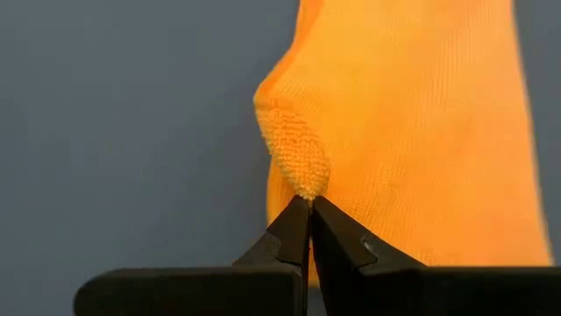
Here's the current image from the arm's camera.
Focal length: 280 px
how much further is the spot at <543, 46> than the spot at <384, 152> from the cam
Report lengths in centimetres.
3.2 cm

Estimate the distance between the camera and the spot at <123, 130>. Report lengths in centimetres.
15.7 cm

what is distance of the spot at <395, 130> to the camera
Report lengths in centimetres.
15.2 cm

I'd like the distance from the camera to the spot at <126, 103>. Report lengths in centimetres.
16.4 cm

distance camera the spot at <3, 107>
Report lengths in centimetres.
16.4 cm

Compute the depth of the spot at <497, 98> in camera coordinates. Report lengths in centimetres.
16.2 cm

